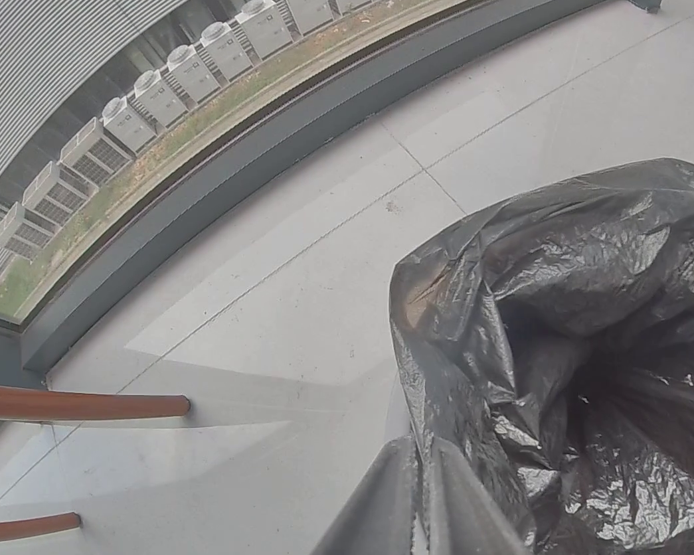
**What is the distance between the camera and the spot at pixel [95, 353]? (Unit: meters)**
about 0.528 m

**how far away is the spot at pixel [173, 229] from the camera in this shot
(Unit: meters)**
about 0.499 m

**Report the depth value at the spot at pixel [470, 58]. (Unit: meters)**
about 0.490 m

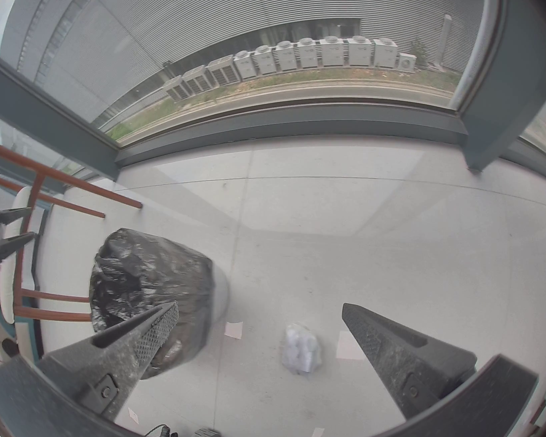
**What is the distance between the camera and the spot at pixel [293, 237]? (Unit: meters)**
about 0.401 m

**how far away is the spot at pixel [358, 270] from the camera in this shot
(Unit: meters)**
about 0.346 m

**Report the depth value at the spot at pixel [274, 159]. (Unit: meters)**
about 0.474 m

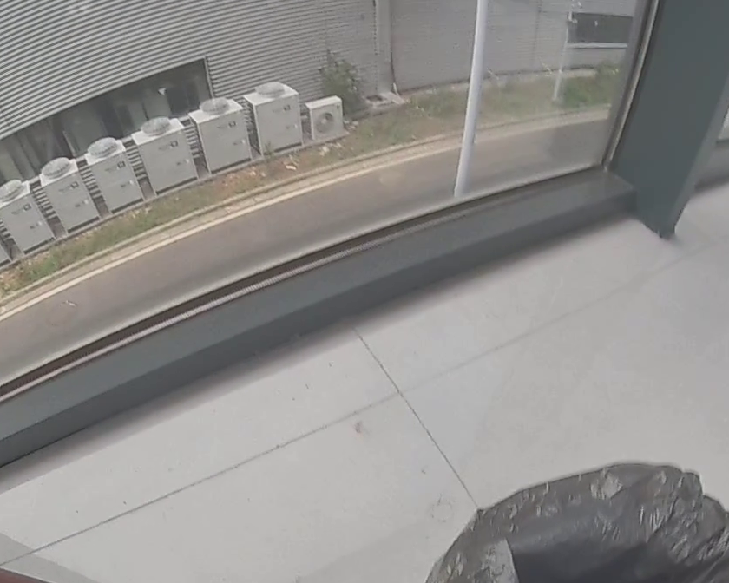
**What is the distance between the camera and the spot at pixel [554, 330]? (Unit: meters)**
about 0.659 m

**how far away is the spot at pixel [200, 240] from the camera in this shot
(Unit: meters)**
about 0.536 m

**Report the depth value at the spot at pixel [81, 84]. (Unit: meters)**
about 0.365 m

